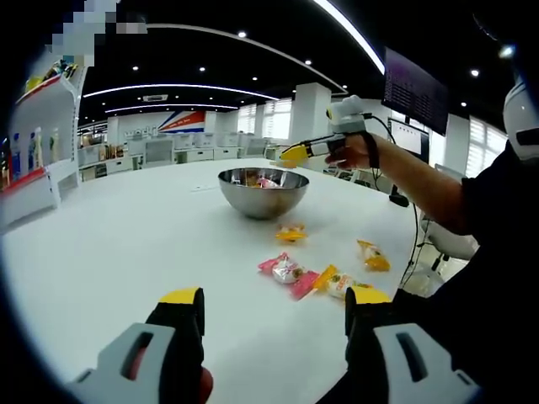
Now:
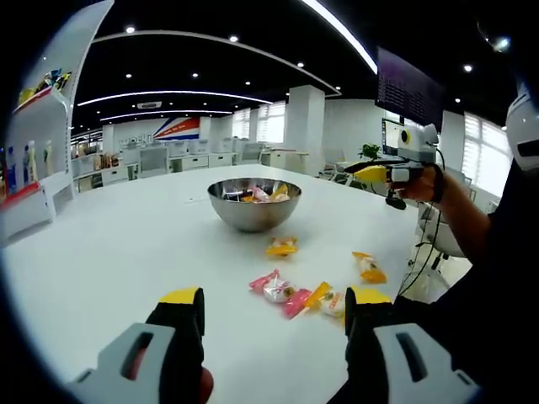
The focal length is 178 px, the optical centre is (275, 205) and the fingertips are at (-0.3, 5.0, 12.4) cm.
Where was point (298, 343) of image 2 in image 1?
[306, 323]
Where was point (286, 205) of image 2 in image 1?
[295, 193]
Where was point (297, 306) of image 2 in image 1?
[306, 287]
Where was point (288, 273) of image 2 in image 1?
[296, 256]
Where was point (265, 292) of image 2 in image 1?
[274, 273]
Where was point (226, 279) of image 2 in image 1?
[234, 263]
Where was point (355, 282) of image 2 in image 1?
[360, 269]
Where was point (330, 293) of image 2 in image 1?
[337, 276]
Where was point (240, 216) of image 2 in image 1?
[249, 202]
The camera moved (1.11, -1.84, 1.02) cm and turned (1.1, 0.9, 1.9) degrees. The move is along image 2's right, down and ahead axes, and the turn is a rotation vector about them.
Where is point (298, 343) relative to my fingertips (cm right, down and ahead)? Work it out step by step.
Same point in image 1: (306, 323)
Lens distortion: too large to triangulate
Estimated depth ~ 14.7 cm
Right of the camera ~ 2.5 cm
Down from the camera ~ 14.9 cm
From the fingertips = (right, down, depth) - fingertips = (2.5, 14.9, 14.7) - (-0.3, 5.0, 12.4) = (2.8, 9.9, 2.3) cm
Between the fingers? no
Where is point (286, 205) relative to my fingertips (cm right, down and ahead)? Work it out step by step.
Same point in image 1: (295, 193)
Lens distortion: small
With the camera's turn undone = (295, 193) rotated by (-1.1, -0.9, -1.9) degrees = (292, 196)
Parallax in y = 196 - 205 = -9 px, too small to triangulate
Estimated depth ~ 31.6 cm
Right of the camera ~ 2.1 cm
Down from the camera ~ 0.1 cm
From the fingertips = (right, down, depth) - fingertips = (2.1, 0.1, 31.6) - (-0.3, 5.0, 12.4) = (2.4, -4.9, 19.2) cm
Between the fingers? no
